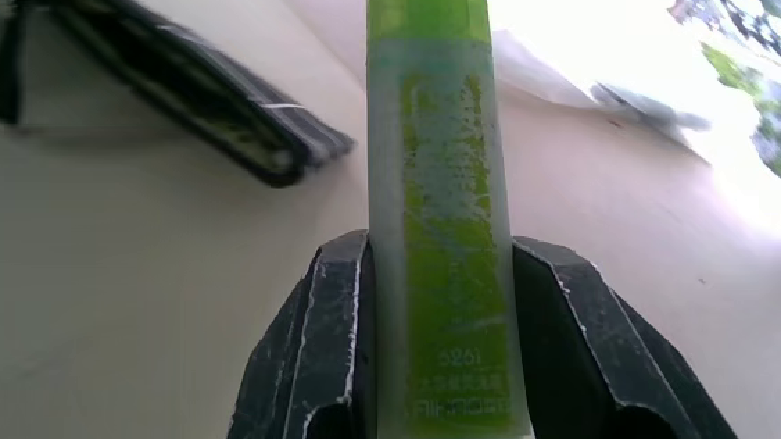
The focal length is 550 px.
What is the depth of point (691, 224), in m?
0.402
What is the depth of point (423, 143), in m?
0.094
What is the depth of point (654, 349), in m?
0.065
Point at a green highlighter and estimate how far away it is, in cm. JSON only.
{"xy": [451, 381], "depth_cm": 8.3}
